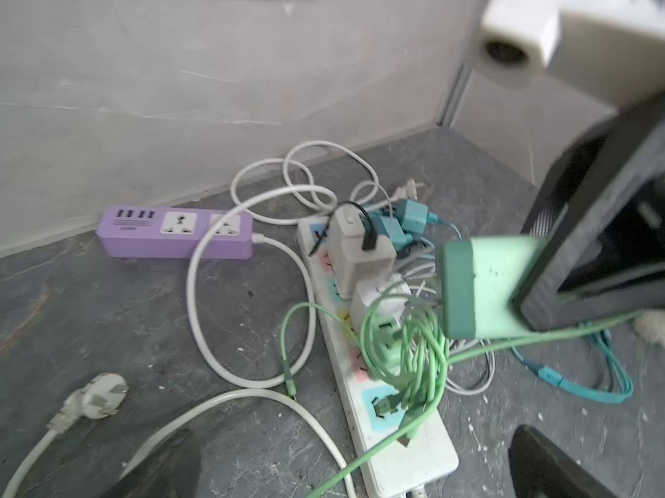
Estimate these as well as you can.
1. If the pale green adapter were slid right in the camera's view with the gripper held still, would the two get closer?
no
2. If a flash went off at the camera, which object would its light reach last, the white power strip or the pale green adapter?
the white power strip
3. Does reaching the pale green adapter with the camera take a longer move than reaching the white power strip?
no
